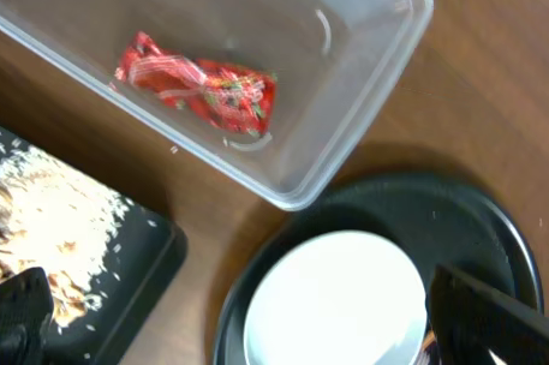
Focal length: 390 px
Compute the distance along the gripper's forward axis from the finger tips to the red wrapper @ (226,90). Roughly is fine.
Something like 25 centimetres.

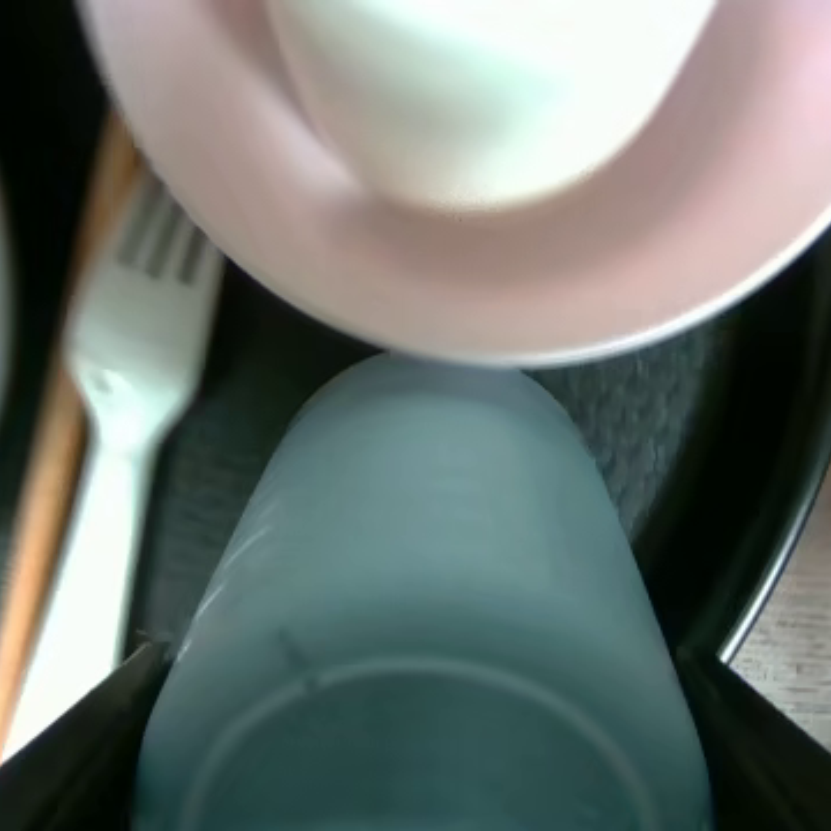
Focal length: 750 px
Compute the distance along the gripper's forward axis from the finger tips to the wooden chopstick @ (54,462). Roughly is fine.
Something like 7 centimetres.

